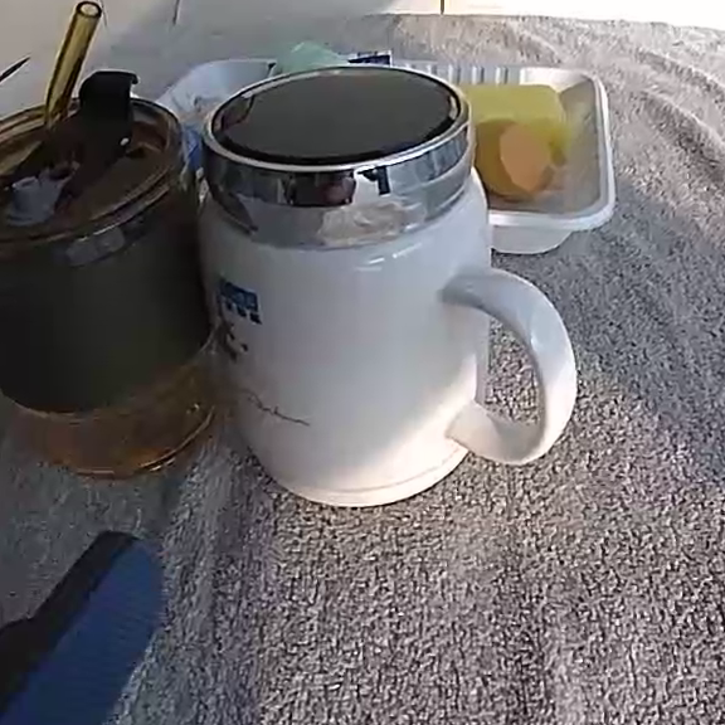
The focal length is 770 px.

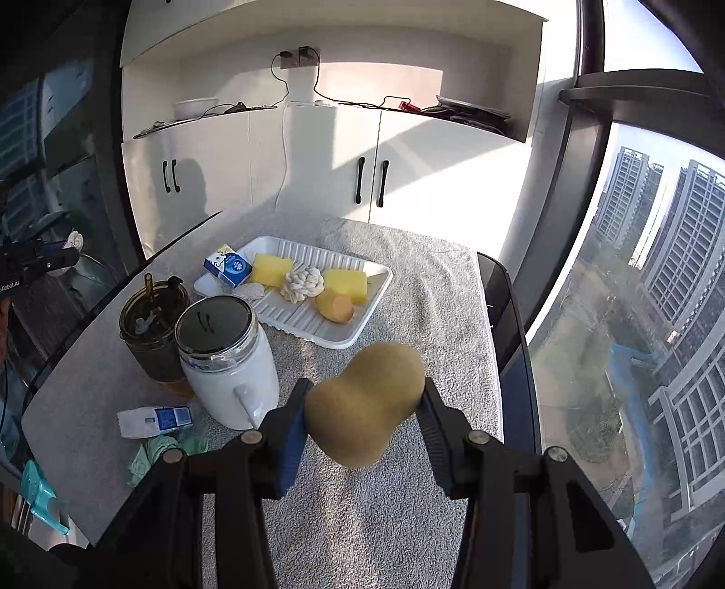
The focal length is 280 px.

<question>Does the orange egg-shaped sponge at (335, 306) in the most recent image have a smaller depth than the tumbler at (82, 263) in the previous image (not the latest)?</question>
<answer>No</answer>
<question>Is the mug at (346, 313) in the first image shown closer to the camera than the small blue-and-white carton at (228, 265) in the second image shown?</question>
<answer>Yes</answer>
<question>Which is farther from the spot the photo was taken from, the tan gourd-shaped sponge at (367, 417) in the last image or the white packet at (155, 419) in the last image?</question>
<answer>The white packet</answer>
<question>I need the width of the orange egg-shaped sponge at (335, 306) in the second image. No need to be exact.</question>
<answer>Approximately 0.04 m</answer>
